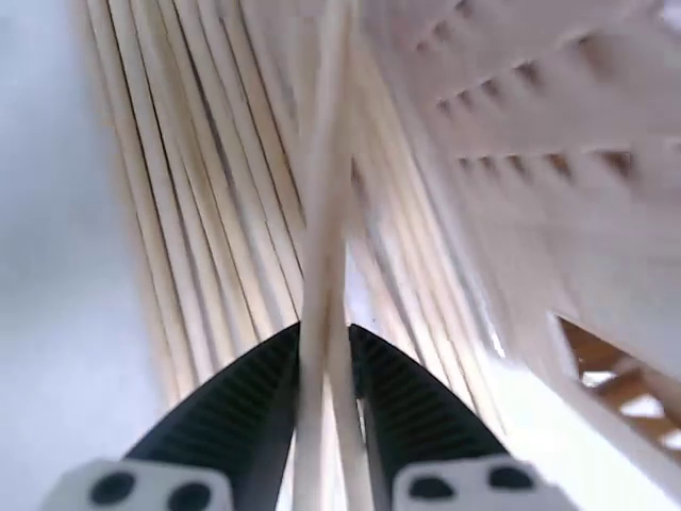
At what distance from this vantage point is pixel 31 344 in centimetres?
15.8

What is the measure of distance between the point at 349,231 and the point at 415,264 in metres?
0.026

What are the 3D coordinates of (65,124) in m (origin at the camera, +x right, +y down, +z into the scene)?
(-0.087, -0.040, 0.147)

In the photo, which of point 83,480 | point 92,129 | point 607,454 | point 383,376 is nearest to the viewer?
point 83,480

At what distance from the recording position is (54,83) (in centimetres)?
14.4

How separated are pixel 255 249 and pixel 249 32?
0.066m

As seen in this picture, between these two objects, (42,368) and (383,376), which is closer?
(383,376)

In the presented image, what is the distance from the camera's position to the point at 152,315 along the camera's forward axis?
0.160 m

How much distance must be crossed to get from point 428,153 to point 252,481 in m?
0.114

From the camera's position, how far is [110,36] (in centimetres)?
14.3

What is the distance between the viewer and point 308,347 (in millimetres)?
123

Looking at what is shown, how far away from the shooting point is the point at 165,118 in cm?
14.7

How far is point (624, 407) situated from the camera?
10.4 centimetres

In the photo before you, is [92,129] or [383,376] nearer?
[383,376]

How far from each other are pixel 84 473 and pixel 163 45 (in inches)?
4.66

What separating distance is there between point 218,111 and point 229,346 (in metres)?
0.077

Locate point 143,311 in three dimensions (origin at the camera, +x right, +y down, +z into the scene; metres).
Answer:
(-0.069, 0.018, 0.160)

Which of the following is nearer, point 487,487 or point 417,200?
point 487,487

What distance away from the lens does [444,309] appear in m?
0.170

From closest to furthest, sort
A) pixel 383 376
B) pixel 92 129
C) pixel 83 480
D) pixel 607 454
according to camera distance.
1. pixel 83 480
2. pixel 383 376
3. pixel 92 129
4. pixel 607 454

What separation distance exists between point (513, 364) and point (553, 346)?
5.2 centimetres

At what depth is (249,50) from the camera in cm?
14.2

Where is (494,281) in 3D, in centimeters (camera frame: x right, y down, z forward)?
(4.8, 0.9, 16.1)
